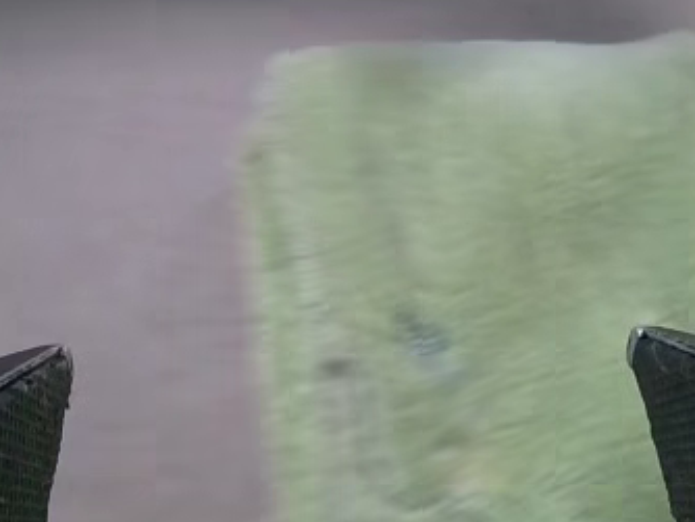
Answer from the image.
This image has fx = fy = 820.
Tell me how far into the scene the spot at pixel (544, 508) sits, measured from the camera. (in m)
0.135 m
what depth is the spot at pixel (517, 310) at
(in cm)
15.3 cm
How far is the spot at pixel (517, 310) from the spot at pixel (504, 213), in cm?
2.2 cm
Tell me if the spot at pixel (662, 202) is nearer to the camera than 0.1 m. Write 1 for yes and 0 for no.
0
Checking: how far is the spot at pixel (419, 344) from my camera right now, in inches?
5.7 in
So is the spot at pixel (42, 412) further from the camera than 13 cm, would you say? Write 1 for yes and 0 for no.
0
